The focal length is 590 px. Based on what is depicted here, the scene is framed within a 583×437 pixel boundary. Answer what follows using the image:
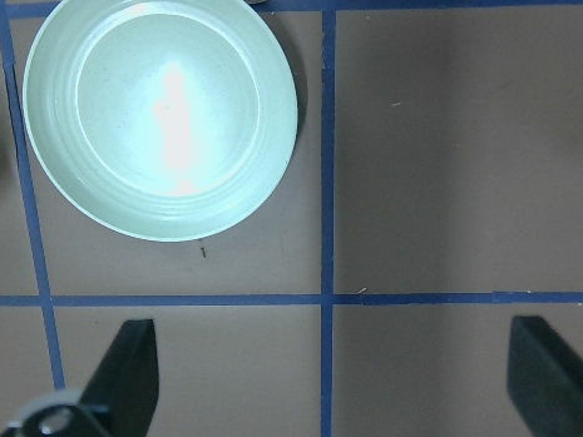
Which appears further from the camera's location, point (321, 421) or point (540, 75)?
point (321, 421)

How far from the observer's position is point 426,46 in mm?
418

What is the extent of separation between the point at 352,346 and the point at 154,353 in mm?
384

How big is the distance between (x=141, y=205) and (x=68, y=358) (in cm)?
17.0

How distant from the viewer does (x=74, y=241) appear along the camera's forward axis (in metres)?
0.480

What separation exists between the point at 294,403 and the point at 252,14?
339 millimetres

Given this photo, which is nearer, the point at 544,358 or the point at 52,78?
the point at 544,358

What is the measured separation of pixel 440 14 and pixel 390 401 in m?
0.332

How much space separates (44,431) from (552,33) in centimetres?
42.3

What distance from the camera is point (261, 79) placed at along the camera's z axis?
418 mm

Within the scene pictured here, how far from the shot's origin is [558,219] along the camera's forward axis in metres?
0.465

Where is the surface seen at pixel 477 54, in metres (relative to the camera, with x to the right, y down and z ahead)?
(0.134, -0.119, 0.419)

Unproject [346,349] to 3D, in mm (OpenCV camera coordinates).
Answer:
(48, 113, 514)

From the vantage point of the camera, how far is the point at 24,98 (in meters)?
0.410

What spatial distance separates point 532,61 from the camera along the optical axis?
42.0cm

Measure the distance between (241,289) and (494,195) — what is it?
0.218m

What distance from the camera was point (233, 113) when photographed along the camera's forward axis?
0.432 m

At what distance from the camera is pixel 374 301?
496mm

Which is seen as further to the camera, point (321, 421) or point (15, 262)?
point (321, 421)

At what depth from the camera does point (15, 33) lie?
0.420m

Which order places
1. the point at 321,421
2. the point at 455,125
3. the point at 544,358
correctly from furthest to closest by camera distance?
1. the point at 321,421
2. the point at 455,125
3. the point at 544,358

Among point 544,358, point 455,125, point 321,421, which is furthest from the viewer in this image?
point 321,421

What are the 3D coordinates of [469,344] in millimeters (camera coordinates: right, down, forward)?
(152, 108, 509)
